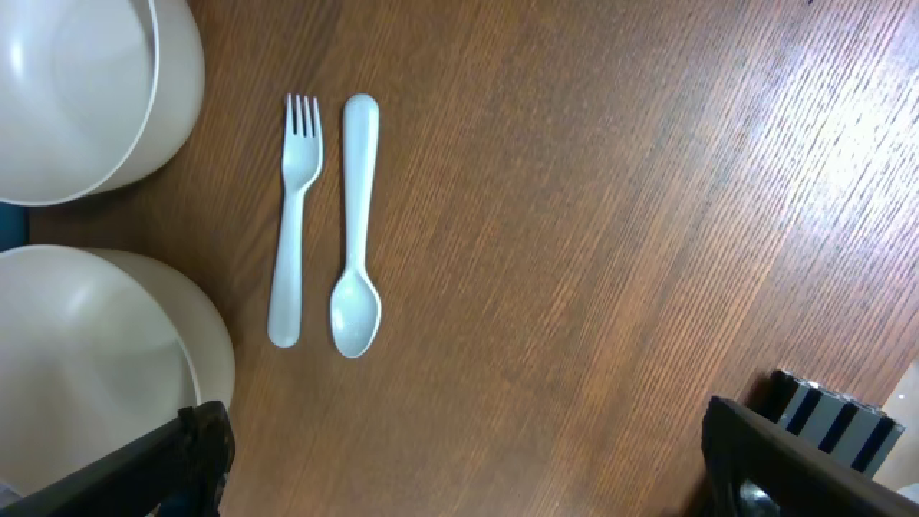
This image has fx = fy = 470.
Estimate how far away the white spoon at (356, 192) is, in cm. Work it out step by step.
True size ≈ 16.2 cm
Opposite edges: (356, 95), (356, 356)
Apparent size = 356 - 95 = 261 px
Distance = focal length * true size / apparent size = 470 * 16.2 / 261 = 29.2 cm
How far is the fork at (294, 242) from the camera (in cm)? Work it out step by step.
True size ≈ 16.0 cm
Opposite edges: (286, 347), (307, 96)
Apparent size = sqrt((307 - 286)^2 + (347 - 96)^2) = 252 px
Distance = focal length * true size / apparent size = 470 * 16.0 / 252 = 29.8 cm
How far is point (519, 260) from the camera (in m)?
0.286
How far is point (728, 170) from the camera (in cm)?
26.2
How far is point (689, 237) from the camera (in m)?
0.271
